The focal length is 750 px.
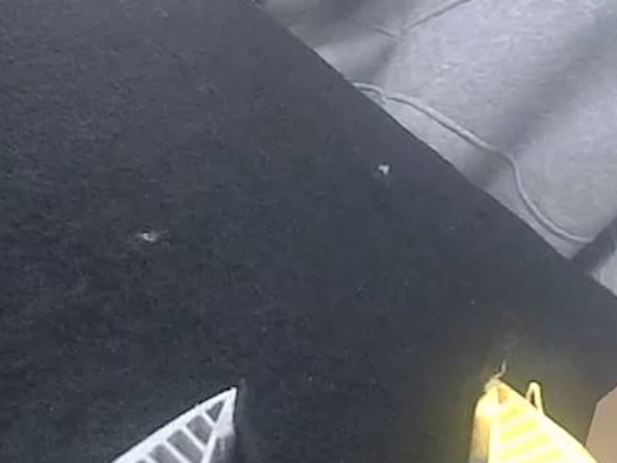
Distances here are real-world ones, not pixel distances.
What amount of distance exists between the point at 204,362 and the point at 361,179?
16.3 cm

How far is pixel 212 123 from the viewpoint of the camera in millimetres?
360

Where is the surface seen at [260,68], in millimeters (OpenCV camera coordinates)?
(-26, -89, 419)

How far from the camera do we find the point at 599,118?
1.957ft

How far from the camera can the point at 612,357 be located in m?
0.38

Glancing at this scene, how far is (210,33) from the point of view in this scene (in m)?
0.42

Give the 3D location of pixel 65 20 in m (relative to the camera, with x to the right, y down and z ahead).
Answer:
(-0.114, -0.098, 0.363)

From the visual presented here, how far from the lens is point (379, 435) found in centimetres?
27.0

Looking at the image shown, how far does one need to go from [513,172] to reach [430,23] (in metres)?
0.16

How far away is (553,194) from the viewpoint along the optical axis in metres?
0.63

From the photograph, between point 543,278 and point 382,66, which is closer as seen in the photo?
point 543,278

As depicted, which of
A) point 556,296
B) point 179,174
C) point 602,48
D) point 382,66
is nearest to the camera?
point 179,174

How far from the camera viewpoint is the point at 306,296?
304 millimetres

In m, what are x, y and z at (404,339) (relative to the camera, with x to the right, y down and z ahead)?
(0.040, 0.046, 0.314)

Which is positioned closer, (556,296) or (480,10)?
(556,296)

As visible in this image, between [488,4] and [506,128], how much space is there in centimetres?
10.5

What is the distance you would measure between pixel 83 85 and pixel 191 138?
5.1 cm

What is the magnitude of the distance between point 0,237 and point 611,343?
0.992ft

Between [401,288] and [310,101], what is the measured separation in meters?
0.13

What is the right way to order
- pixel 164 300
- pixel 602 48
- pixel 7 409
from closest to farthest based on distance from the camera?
pixel 7 409 < pixel 164 300 < pixel 602 48

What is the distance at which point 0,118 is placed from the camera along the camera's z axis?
0.30 metres

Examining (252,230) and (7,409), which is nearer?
(7,409)

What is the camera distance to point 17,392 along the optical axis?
21.9 cm
